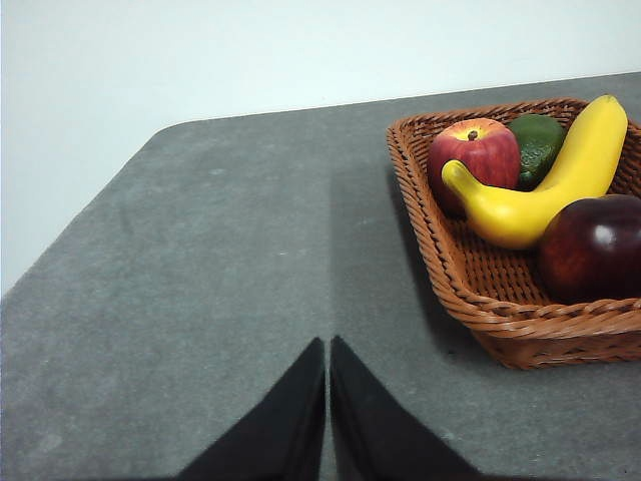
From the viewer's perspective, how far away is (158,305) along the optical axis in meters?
0.334

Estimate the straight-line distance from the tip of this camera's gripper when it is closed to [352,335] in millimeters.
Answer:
168

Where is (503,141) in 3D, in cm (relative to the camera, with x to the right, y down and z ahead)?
(12.7, -7.2, 33.2)

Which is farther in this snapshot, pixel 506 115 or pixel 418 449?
pixel 506 115

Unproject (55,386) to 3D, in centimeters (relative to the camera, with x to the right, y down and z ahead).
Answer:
(-16.6, 8.9, 27.8)

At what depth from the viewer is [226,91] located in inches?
26.72

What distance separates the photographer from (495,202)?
28.9 centimetres

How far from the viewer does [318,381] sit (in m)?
0.100

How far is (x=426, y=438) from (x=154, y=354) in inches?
10.03

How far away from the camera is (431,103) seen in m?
0.657

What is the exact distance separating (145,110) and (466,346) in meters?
0.612

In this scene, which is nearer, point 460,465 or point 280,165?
point 460,465

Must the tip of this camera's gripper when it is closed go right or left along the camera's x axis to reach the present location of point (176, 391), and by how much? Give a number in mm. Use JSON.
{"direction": "left", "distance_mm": 89}

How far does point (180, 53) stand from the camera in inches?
25.62

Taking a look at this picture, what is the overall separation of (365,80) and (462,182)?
436mm

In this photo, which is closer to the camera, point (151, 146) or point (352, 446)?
point (352, 446)

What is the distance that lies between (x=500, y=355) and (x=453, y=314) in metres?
0.050

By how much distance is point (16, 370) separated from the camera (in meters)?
0.294

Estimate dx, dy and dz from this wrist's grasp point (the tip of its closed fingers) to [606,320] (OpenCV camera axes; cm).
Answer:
(11.9, 0.4, 7.4)

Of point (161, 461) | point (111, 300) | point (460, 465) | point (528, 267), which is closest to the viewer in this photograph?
point (460, 465)

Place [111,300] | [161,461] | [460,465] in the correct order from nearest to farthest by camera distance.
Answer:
[460,465] < [161,461] < [111,300]

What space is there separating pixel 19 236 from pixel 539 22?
0.900 m

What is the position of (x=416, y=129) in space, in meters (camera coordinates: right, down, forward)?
(0.083, -0.105, 0.429)

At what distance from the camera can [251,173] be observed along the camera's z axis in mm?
515

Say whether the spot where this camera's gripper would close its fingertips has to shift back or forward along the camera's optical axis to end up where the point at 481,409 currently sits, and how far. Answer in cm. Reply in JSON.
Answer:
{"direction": "forward", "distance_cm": 11.1}

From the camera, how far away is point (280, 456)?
7.2cm

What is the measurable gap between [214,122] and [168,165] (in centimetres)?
16.0
